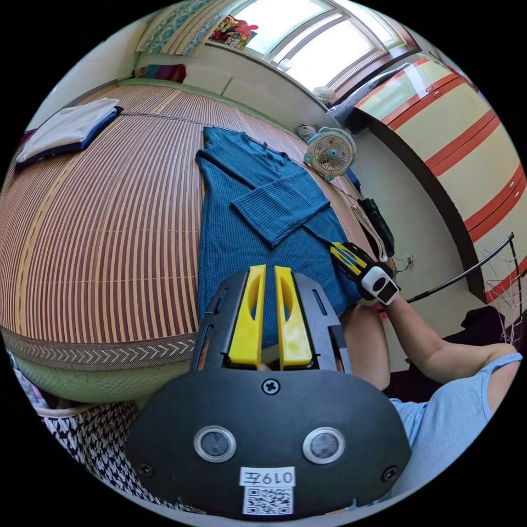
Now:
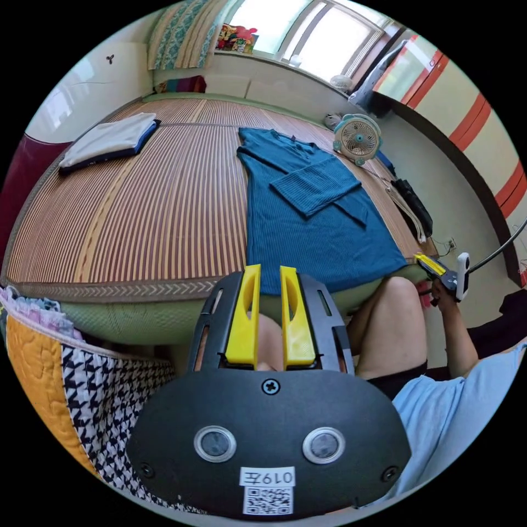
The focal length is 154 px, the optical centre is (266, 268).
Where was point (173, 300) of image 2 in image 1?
[113, 369]
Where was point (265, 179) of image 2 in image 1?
[226, 196]
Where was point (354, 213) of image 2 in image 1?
[322, 238]
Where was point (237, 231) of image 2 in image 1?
[186, 271]
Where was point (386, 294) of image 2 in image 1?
[351, 324]
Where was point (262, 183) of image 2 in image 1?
[221, 201]
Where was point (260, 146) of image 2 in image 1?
[224, 151]
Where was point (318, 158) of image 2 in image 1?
[288, 171]
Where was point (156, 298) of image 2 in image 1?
[94, 368]
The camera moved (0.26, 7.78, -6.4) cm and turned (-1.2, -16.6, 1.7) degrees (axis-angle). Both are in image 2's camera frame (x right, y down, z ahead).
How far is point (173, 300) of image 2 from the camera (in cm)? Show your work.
Same point in image 1: (113, 369)
Lens distortion: too large to triangulate
Depth by eye ≈ 22.5 cm
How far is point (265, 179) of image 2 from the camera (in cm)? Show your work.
Same point in image 1: (226, 196)
Lens distortion: too large to triangulate
Depth by eye ≈ 38.8 cm
